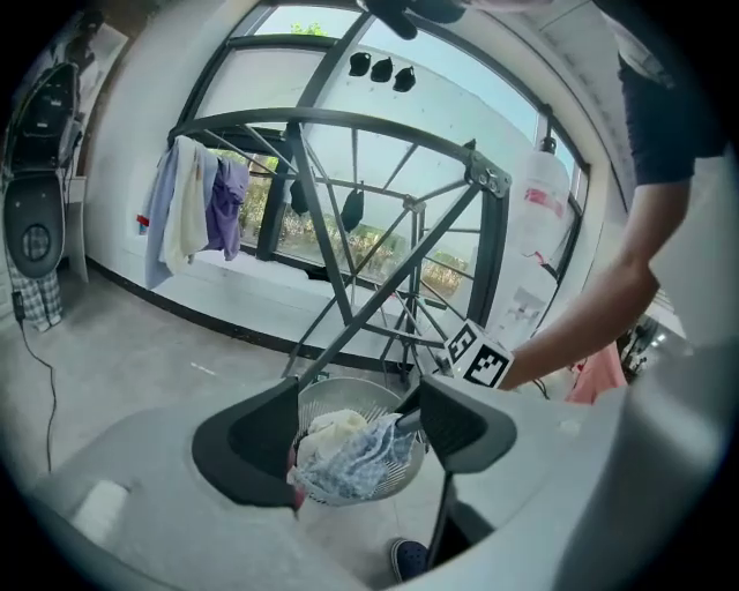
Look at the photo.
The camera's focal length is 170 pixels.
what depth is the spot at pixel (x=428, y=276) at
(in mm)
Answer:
Approx. 1231 mm
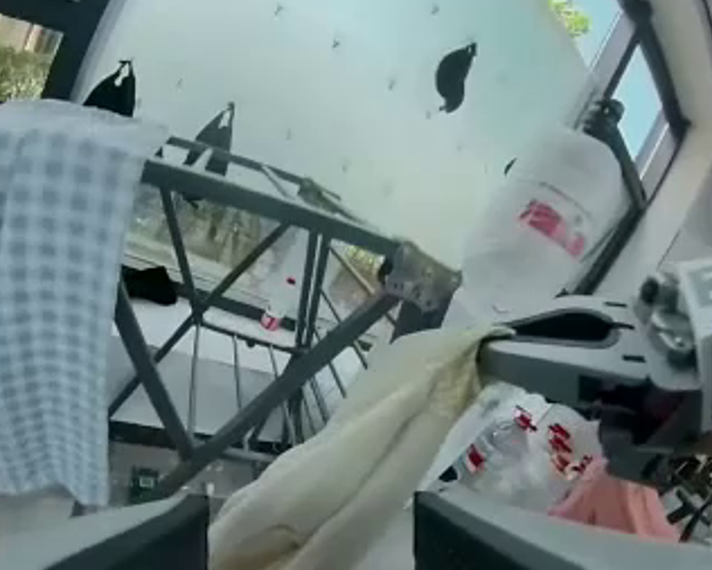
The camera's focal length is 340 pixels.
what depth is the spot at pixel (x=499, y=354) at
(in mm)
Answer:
Approx. 195 mm
